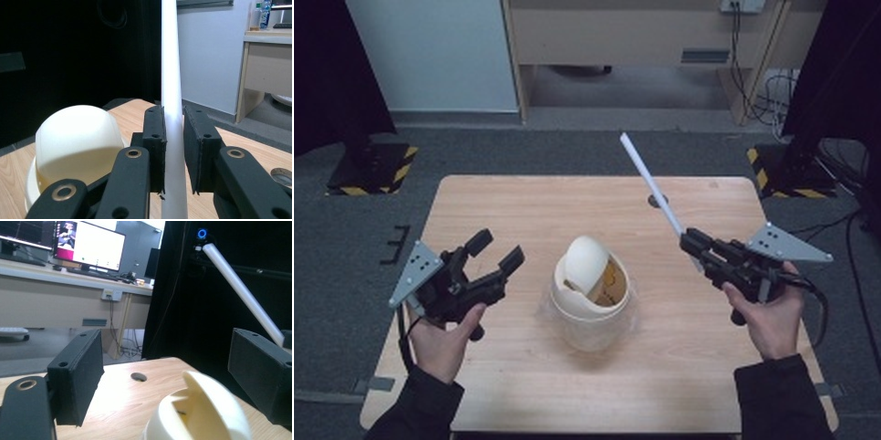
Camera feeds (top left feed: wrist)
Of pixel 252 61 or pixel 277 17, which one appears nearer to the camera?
pixel 252 61

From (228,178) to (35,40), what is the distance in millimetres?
1606

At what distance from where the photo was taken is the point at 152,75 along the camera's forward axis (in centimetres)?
175.2

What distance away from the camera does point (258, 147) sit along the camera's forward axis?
46.5 centimetres

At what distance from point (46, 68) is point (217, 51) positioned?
1.292 metres

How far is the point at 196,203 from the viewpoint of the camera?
0.349m

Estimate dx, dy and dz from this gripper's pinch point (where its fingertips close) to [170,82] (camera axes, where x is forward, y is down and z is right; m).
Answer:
(0.001, -0.022, -0.001)

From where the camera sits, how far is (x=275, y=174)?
385mm

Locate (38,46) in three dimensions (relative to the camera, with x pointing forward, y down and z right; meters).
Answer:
(1.404, -0.432, -0.739)

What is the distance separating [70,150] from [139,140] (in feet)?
0.480

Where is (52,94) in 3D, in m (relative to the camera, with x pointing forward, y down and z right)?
(1.546, -0.115, -0.710)

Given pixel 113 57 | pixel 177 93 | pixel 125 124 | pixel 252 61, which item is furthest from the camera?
pixel 113 57

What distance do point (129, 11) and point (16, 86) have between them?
98.5 centimetres

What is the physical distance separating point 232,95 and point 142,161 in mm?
1672

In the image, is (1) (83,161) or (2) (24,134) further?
(2) (24,134)

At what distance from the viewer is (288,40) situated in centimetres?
115.3

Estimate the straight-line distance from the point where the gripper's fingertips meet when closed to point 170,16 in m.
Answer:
0.090

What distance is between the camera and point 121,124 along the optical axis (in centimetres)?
63.4

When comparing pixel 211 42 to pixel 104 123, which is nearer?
pixel 104 123

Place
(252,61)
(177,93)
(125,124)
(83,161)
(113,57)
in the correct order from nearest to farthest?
(177,93)
(83,161)
(125,124)
(252,61)
(113,57)

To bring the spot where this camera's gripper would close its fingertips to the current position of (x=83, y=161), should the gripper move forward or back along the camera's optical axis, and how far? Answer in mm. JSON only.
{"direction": "forward", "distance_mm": 103}

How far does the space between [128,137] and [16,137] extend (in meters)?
1.296

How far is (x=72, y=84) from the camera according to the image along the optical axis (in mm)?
1625

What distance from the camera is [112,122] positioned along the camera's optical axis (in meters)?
0.243

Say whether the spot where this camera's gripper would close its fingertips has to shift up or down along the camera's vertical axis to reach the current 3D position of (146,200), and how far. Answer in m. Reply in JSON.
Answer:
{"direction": "down", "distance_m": 0.017}

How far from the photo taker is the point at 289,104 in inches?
66.26

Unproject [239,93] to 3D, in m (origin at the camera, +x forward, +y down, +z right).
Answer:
(1.532, -0.127, 0.743)
